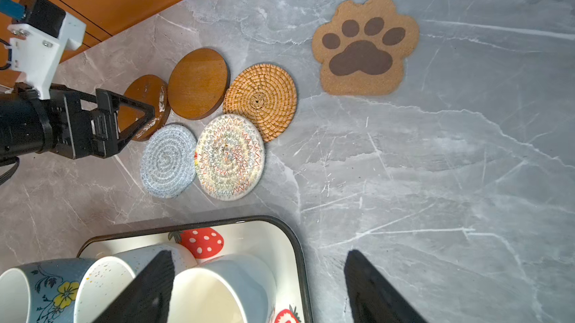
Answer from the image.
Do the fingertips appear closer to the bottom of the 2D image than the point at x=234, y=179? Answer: yes
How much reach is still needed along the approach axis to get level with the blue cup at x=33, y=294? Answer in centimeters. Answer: 7.8 centimeters
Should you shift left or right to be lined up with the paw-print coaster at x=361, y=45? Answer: right
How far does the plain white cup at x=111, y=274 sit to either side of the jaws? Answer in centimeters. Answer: left by 15.9 centimeters
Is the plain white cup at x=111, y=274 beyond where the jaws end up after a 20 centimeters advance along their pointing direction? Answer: no
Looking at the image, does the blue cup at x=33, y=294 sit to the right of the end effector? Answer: no
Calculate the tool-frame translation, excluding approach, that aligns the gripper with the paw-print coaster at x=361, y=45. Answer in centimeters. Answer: right by 12.4 centimeters; up by 5.6 centimeters
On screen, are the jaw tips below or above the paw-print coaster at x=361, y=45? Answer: below
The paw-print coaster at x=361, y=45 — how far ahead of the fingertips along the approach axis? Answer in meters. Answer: 0.224 meters
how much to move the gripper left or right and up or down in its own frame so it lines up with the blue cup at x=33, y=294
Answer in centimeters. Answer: left by 23.5 centimeters; down by 15.7 centimeters
